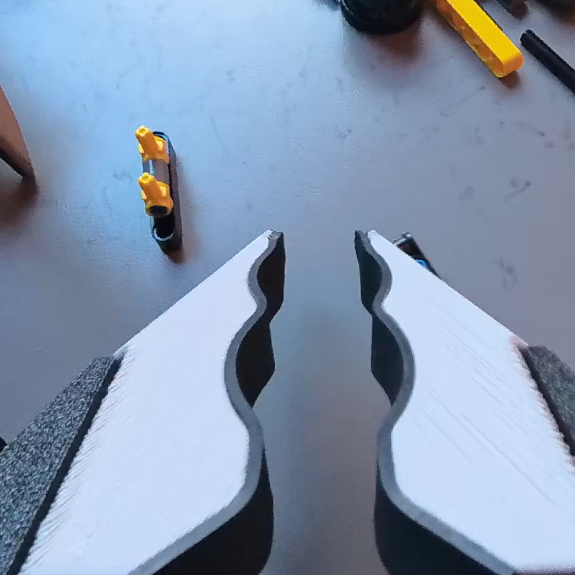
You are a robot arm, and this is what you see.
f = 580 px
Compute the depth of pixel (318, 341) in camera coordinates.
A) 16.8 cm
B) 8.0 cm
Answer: A) 16.8 cm
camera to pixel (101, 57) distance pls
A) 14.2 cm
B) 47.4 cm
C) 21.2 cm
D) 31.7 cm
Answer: C) 21.2 cm
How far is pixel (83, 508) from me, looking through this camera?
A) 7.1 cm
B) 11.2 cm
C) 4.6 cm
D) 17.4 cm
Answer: A) 7.1 cm
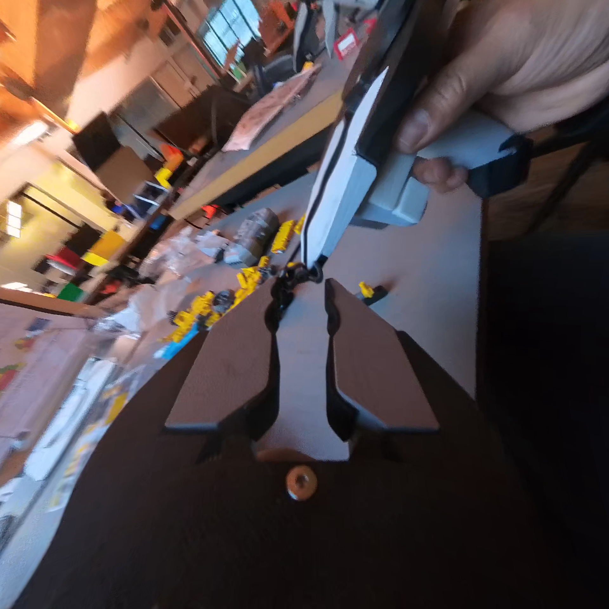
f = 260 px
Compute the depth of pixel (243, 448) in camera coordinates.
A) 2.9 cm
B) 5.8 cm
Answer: B) 5.8 cm
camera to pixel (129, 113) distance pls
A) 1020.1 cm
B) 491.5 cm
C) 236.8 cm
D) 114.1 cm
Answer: B) 491.5 cm
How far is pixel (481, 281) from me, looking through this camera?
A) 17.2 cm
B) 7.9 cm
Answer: A) 17.2 cm
